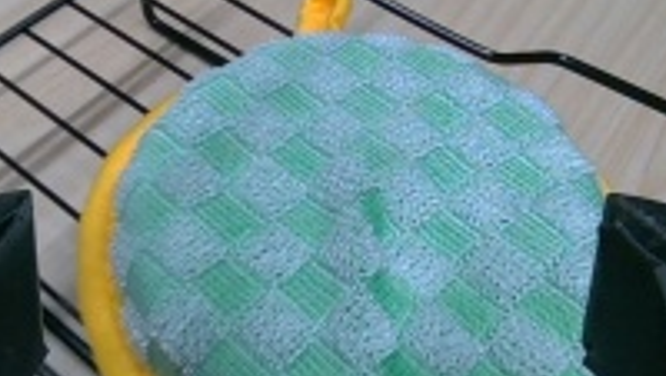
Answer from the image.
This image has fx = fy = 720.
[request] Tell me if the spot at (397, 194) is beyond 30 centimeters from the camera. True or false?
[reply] False
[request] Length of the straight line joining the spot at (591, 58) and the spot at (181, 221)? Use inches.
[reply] About 7.7 inches, straight-line.
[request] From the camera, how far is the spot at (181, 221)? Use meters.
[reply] 0.142 meters.
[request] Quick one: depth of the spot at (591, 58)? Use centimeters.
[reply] About 28.2 centimeters from the camera.
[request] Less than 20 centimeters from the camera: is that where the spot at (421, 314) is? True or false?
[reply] True
